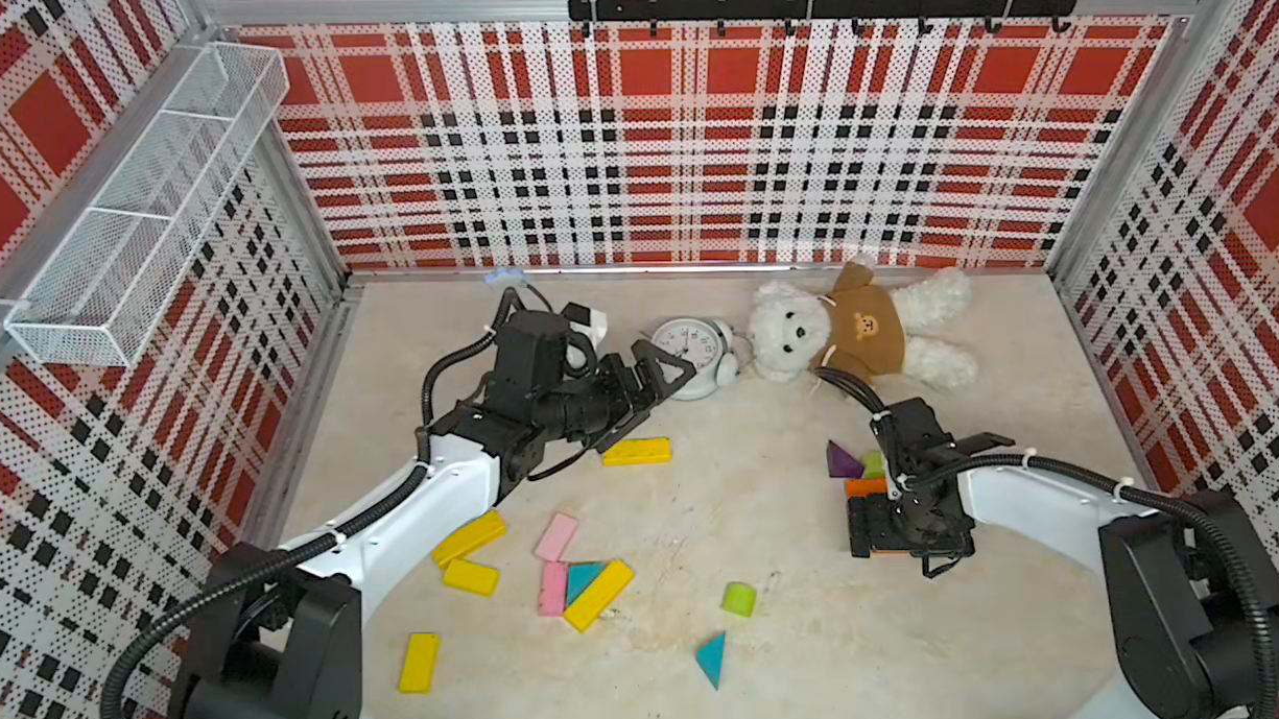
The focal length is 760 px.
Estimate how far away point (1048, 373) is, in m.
1.102
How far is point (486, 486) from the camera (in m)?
0.605
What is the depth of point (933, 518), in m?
0.754
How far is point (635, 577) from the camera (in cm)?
91.2
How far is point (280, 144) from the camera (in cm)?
106.3
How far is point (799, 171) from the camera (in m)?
1.158
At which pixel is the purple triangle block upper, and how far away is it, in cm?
(839, 465), 98.2 cm
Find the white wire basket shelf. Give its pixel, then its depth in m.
(95, 298), 0.695 m
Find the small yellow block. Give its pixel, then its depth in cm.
(469, 578), 90.7 cm
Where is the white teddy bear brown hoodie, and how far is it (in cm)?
(867, 326), 106.3 cm
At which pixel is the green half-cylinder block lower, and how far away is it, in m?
(741, 600), 0.889 m
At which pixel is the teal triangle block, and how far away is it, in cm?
(712, 654), 84.8 cm
